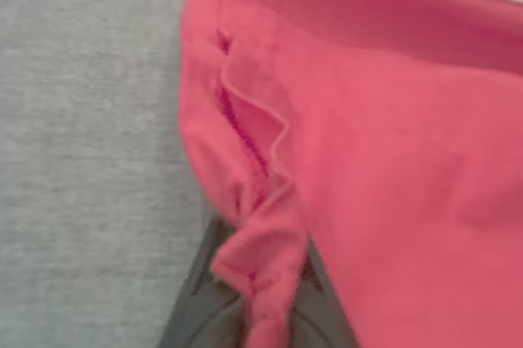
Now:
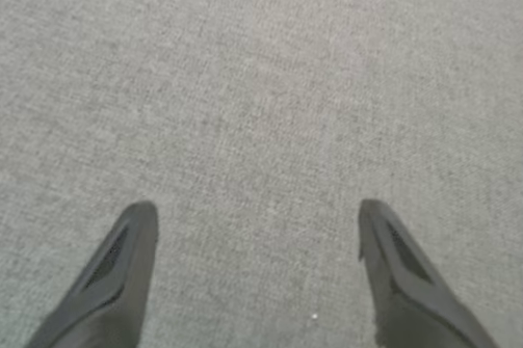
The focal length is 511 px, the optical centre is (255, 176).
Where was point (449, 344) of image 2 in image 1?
on the gripper
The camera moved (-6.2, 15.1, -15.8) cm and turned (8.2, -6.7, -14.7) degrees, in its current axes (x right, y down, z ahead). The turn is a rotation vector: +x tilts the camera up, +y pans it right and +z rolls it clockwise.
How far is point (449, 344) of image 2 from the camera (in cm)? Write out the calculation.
In image 1: it moves with the camera, so can't triangulate
Estimated depth ≈ 7.2 cm
